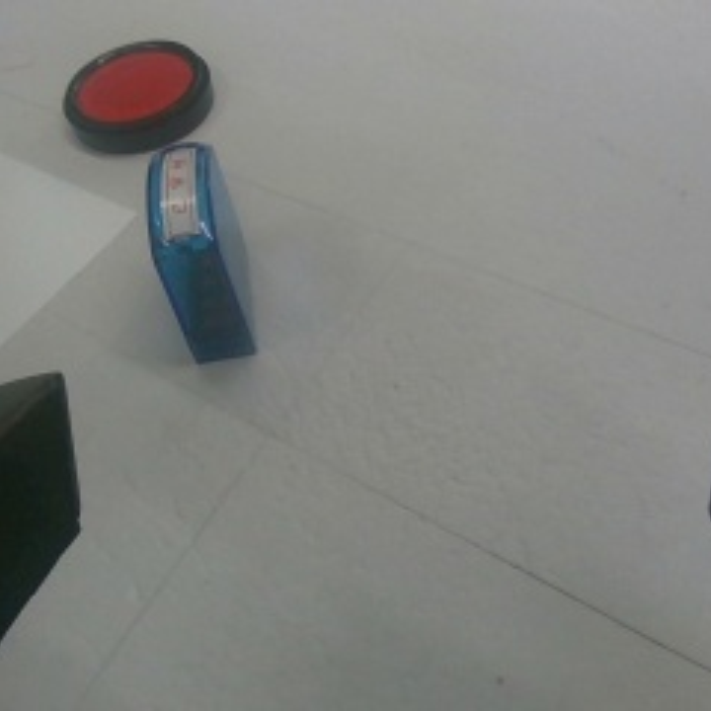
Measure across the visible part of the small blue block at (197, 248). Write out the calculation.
Actual size ≈ 6.9 cm
Edge pixels: (166, 149), (231, 356)
Size in pixels = sqrt((231 - 166)^2 + (356 - 149)^2) = 217 px
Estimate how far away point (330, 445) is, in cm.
20.1
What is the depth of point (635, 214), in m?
0.24
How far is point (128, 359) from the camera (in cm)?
22.7
